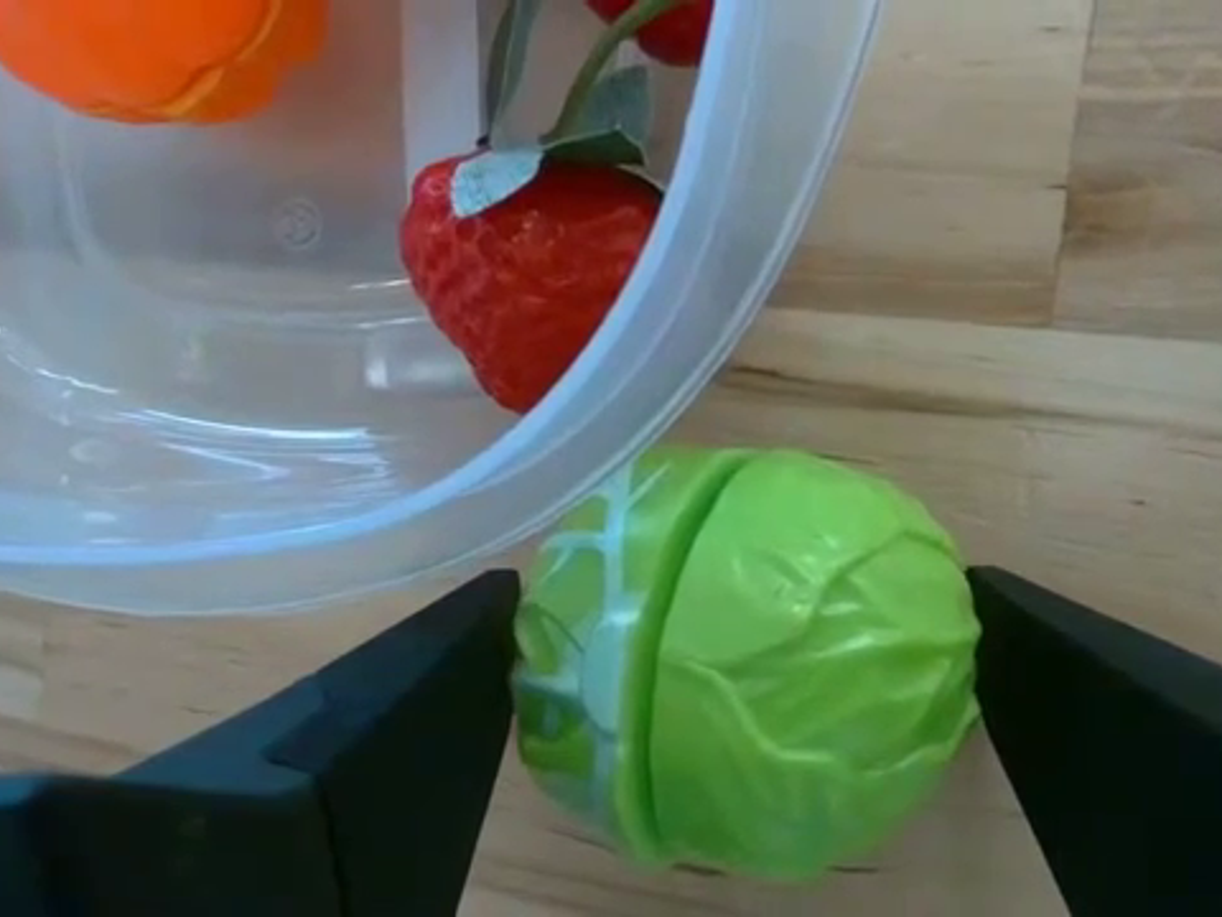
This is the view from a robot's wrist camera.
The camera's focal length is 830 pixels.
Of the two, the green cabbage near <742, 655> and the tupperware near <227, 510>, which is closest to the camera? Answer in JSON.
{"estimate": "green cabbage"}
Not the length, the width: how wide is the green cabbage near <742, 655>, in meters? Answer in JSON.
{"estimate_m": 0.050}
